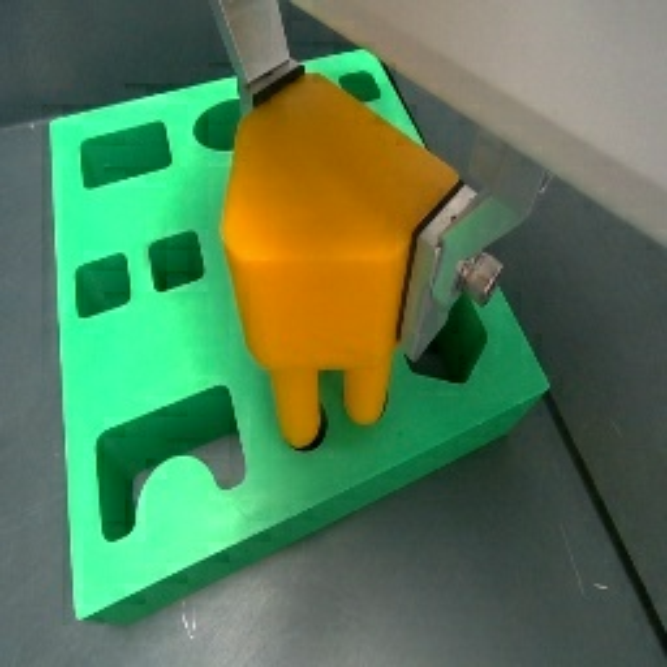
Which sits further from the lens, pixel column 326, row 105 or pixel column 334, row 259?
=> pixel column 326, row 105
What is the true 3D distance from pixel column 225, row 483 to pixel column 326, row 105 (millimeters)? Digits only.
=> 159
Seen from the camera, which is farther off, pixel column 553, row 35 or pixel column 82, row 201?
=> pixel column 82, row 201
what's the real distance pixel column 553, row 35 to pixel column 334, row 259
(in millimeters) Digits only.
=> 62
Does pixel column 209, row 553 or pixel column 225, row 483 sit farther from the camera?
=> pixel column 225, row 483
